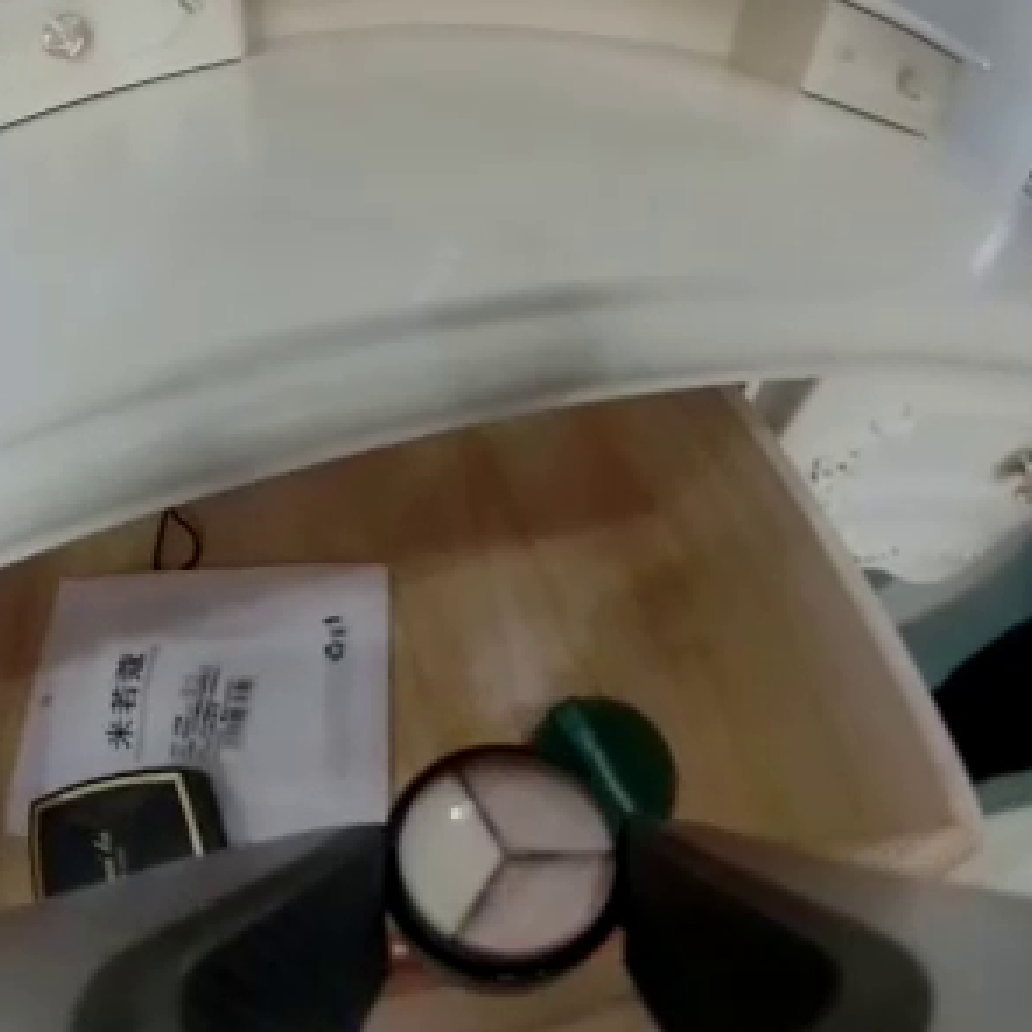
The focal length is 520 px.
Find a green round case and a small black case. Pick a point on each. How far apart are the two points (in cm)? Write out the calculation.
Green round case: pixel (624, 750), depth ≈ 17.7 cm
Small black case: pixel (120, 823), depth ≈ 14.7 cm
Gap in the image plane ≈ 17.4 cm
Depth gap = 17.7 - 14.7 = 3.0 cm
Straight-line distance = √(gap in the image plane² + depth gap²) = √(17.4² + 3.0²) = 17.7 cm
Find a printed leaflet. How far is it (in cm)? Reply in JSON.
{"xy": [232, 655], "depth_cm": 19.8}
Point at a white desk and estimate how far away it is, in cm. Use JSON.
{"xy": [411, 302], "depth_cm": 9.3}
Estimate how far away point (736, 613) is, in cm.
18.6
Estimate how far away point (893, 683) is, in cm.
12.5
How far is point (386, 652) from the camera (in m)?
0.204
